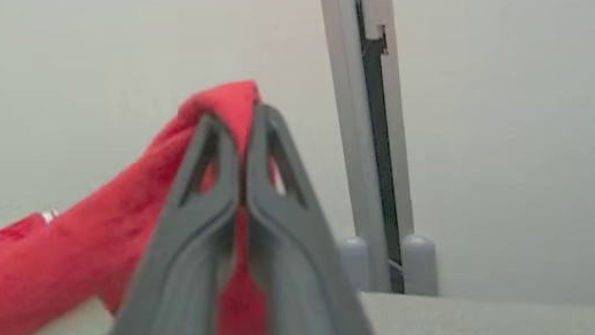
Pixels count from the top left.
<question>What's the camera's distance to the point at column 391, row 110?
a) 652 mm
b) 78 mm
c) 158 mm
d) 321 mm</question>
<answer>a) 652 mm</answer>
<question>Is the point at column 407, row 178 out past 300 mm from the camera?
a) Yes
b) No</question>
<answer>a) Yes</answer>
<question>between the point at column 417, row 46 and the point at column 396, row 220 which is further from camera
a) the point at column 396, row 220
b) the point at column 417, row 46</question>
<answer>a) the point at column 396, row 220</answer>
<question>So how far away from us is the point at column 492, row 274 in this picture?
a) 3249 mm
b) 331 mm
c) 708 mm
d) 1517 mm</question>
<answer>c) 708 mm</answer>
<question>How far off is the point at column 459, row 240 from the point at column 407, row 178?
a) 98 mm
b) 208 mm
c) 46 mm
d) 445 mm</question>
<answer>a) 98 mm</answer>
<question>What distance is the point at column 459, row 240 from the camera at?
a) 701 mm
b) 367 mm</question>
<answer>a) 701 mm</answer>
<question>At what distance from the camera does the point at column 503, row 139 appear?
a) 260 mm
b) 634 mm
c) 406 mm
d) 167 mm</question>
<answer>b) 634 mm</answer>
